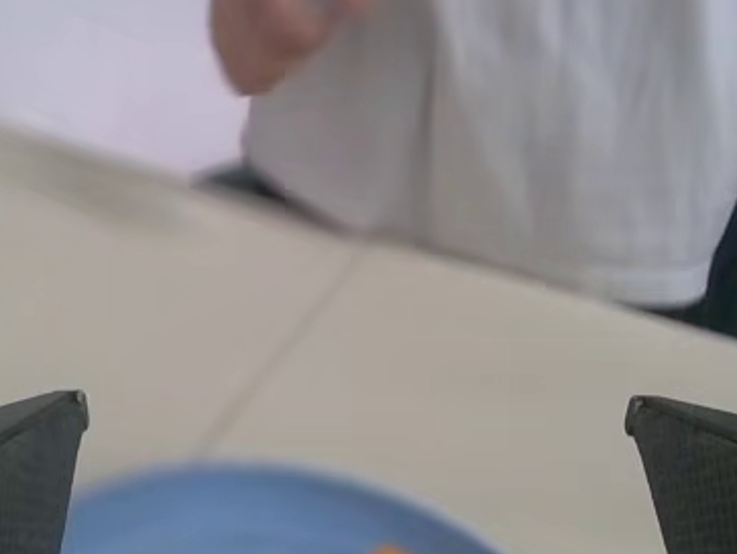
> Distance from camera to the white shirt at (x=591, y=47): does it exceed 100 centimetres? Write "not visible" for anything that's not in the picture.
Nope.
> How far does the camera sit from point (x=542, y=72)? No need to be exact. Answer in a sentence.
It's roughly 52 centimetres from the lens.
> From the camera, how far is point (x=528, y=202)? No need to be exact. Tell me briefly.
About 55 centimetres from the camera.
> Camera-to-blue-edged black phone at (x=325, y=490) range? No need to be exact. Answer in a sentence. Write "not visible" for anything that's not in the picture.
not visible
